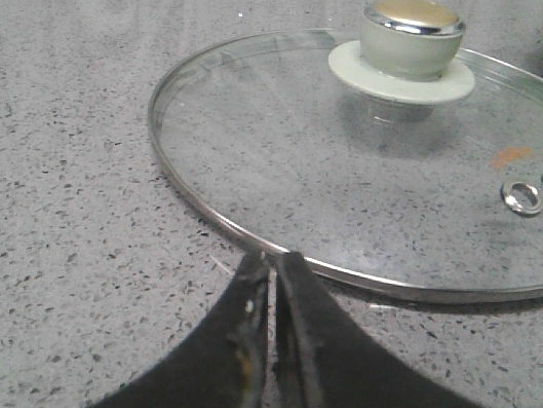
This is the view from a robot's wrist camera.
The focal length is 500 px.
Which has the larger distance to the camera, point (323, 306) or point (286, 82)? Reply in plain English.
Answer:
Of point (323, 306) and point (286, 82), the more distant from the viewpoint is point (286, 82).
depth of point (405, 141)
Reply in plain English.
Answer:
The depth of point (405, 141) is 26.2 cm.
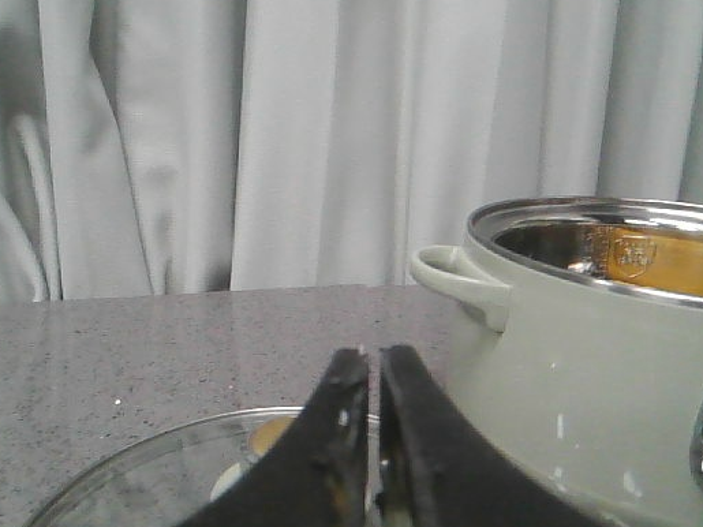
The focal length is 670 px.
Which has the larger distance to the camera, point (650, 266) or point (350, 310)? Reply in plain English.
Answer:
Of point (650, 266) and point (350, 310), the more distant from the viewpoint is point (350, 310).
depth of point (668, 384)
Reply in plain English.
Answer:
The depth of point (668, 384) is 28.6 cm.
